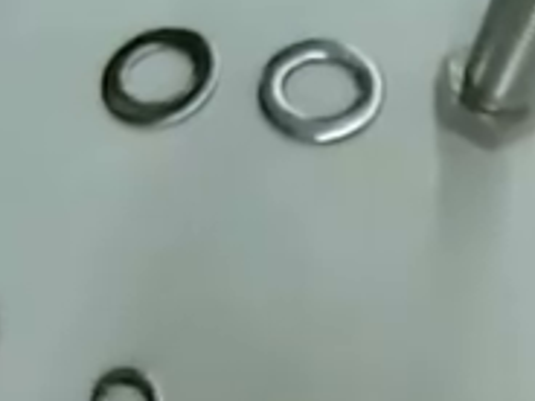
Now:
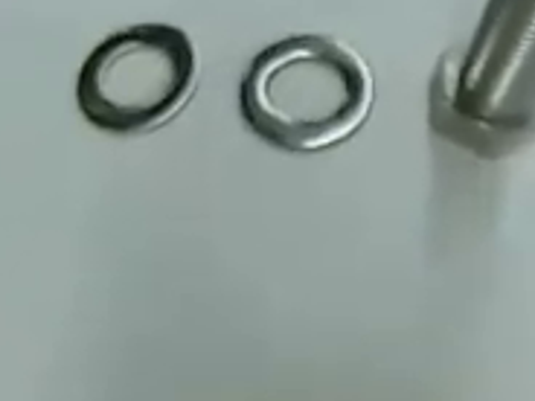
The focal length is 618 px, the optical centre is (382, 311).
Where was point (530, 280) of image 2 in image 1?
[534, 265]
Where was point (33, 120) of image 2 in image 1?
[55, 117]
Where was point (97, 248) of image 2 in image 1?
[119, 236]
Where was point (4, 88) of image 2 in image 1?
[26, 87]
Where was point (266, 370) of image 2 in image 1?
[283, 350]
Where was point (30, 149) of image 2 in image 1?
[53, 144]
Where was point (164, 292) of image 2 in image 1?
[184, 276]
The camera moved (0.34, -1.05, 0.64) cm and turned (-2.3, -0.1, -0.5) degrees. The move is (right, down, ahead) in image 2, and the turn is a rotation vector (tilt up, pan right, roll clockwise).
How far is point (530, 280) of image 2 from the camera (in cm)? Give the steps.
Same point in image 1: (534, 265)
Lens distortion: small
Corrected for the turn = (534, 265) rotated by (2.3, 0.1, 0.5) degrees = (536, 241)
Parallax in y = 241 - 280 = -39 px
Pixels from centre = 241 - 311 = -70 px
Depth = (focal length * move down - pixels from centre * move ahead) / parallax = (618 * (-1.05) - (-70) * 0.64) / (-39) = (-648.9 - (-44.8)) / (-39) = -604.1 / (-39) = 15.5 cm
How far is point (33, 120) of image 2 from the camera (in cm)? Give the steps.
Same point in image 1: (55, 117)
Lens distortion: too large to triangulate
Depth ~ 15.0 cm
